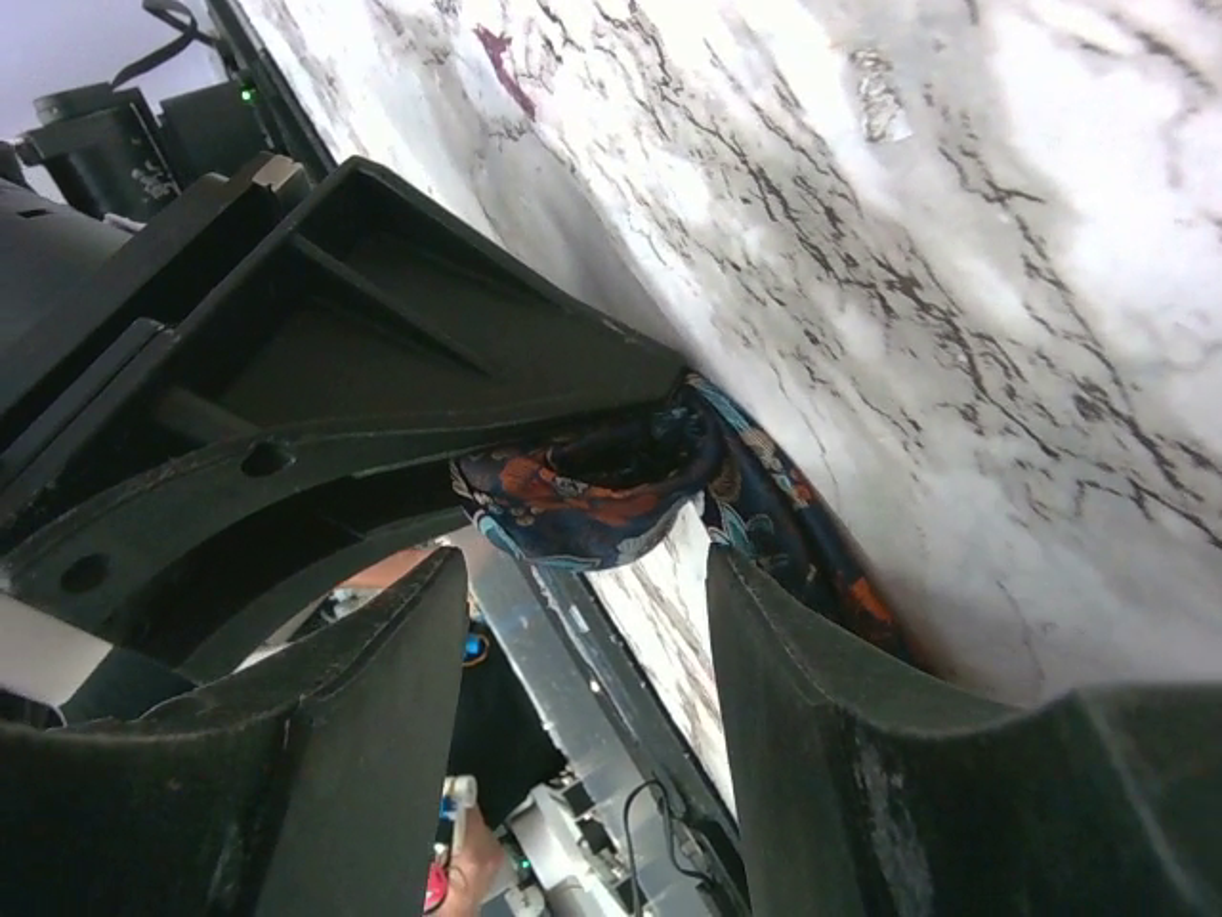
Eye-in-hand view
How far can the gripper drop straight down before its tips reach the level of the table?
4 centimetres.

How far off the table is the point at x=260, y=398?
8 centimetres.

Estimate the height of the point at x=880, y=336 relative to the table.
0 centimetres.

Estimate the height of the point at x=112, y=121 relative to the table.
9 centimetres.

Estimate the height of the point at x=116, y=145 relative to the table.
10 centimetres.

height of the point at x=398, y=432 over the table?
6 centimetres.

